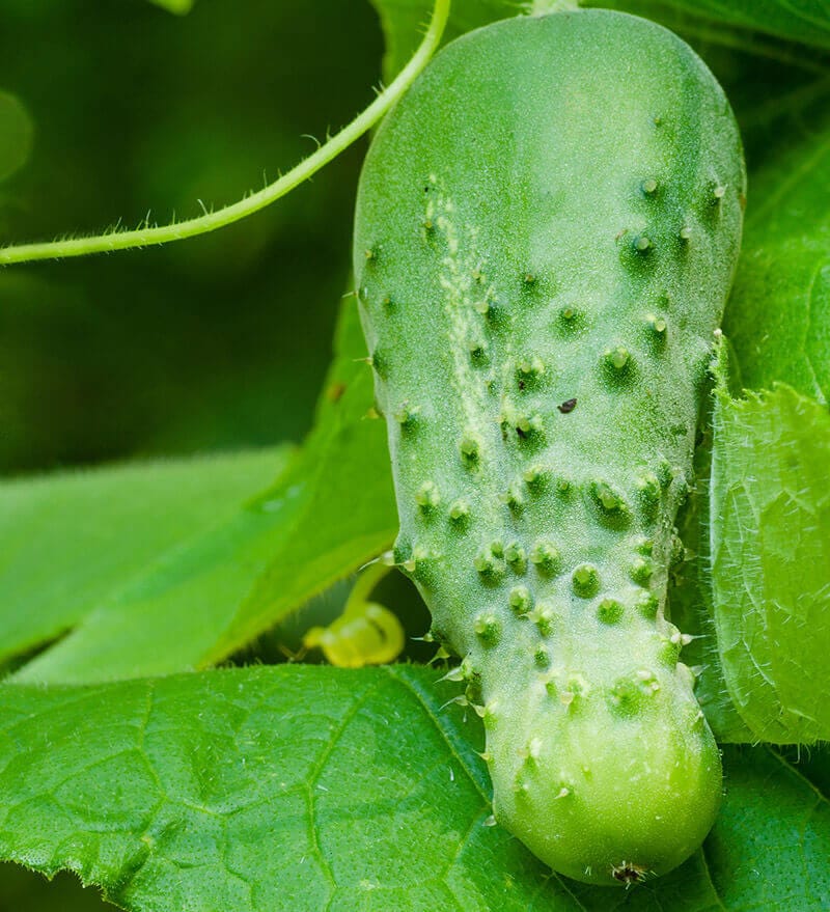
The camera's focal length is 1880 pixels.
**Question:** What's the biggest dimension of the green cucumber at pixel (559, 403)?
A: 35.7 centimetres
B: 9.3 centimetres
C: 69.9 centimetres
D: 18.2 centimetres
**Answer:** B: 9.3 centimetres

**Question:** Depth estimate for the green cucumber at pixel (559, 403), please.
A: 32.5 centimetres
B: 19.9 centimetres
**Answer:** B: 19.9 centimetres

**Question:** teleop here, will the green cucumber at pixel (559, 403) fit between the pads at 7 centimetres open?
A: No
B: Yes
**Answer:** B: Yes

